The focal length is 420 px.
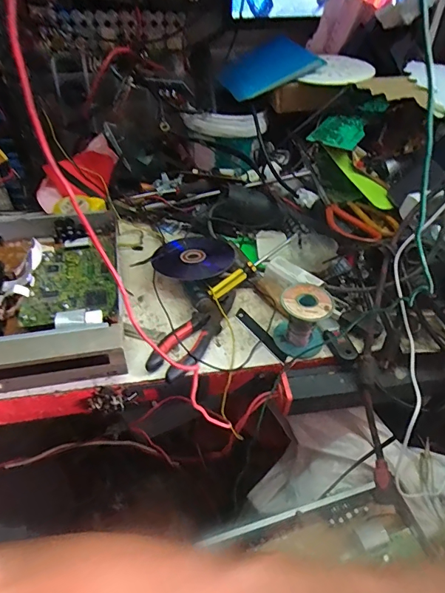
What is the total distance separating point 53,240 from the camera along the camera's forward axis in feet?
2.038

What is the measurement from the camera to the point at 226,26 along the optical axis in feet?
2.321

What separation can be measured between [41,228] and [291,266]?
0.371 metres

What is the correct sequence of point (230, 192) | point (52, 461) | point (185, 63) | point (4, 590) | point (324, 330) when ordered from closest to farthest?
point (4, 590) < point (324, 330) < point (230, 192) < point (185, 63) < point (52, 461)

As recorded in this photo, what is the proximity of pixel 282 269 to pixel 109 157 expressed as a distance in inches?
15.25

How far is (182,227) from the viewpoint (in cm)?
68.7

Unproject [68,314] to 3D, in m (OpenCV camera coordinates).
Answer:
(-0.179, 0.021, 0.485)

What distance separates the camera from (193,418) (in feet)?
2.381

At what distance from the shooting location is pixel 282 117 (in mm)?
695

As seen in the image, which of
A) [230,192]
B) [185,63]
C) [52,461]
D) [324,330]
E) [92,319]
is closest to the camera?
[92,319]

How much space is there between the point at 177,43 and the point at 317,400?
0.620m

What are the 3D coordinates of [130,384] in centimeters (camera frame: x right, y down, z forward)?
(-10.4, 9.9, 47.2)

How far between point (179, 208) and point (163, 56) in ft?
0.894

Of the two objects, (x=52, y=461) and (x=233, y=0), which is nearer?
(x=233, y=0)

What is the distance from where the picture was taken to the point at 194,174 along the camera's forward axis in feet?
2.257

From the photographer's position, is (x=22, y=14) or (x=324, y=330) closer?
(x=324, y=330)

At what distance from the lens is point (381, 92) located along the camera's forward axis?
614 millimetres

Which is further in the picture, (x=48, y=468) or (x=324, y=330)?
(x=48, y=468)

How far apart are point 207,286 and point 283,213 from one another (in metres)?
0.186

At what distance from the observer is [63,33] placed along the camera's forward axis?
68.1 cm

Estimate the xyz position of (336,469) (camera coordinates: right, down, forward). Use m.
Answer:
(0.141, 0.213, 0.516)

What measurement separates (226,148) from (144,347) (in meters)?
0.379

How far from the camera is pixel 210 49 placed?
28.29 inches
